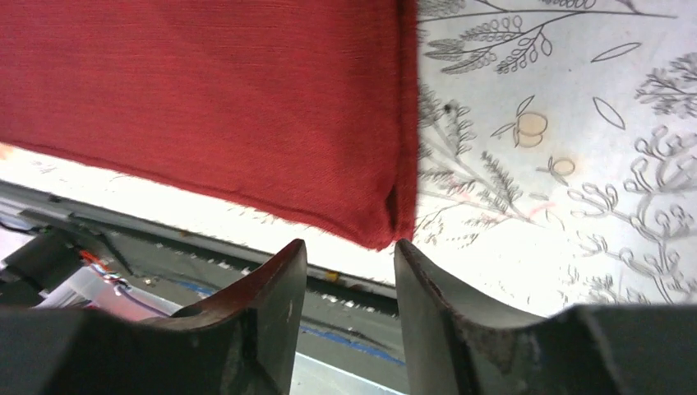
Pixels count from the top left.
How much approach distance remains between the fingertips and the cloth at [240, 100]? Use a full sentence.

To be level with the cloth at [240, 100], the gripper must still advance 65 mm.

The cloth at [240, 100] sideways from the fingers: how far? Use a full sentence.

The horizontal offset in the image from the tool tip to the cloth at [240, 100] is 53 mm to the left.

